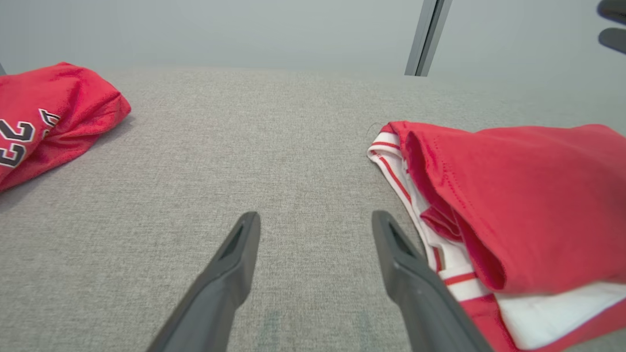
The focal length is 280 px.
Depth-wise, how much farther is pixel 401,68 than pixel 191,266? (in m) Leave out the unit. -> 0.560
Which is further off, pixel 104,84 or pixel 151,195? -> pixel 104,84
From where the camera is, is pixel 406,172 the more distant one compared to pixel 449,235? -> Yes.
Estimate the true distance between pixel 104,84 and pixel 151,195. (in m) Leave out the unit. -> 0.119
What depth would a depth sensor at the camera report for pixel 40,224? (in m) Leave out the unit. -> 0.179
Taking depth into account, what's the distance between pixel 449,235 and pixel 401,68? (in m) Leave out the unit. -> 0.651
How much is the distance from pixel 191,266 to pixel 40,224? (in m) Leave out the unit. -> 0.109
